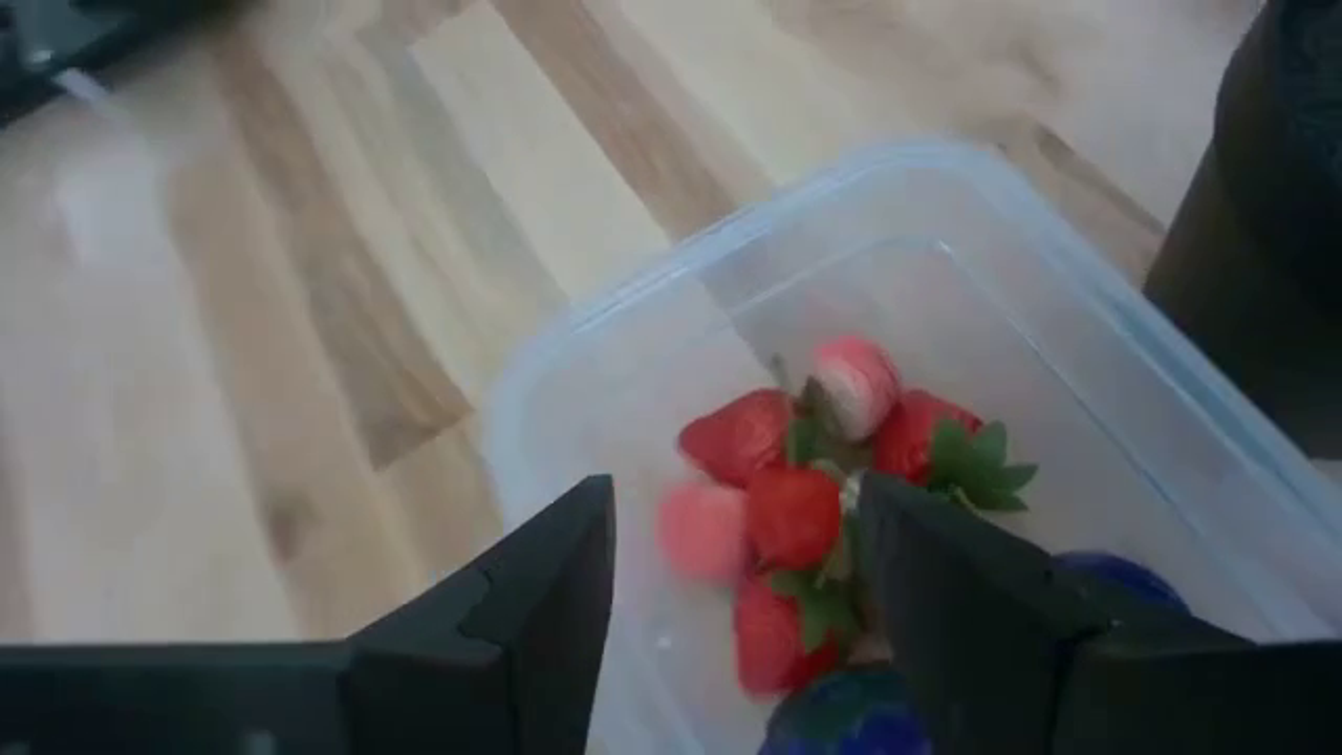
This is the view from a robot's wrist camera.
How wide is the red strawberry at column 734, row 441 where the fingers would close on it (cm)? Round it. Around 3 cm.
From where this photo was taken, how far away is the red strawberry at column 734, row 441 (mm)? Around 184 mm.
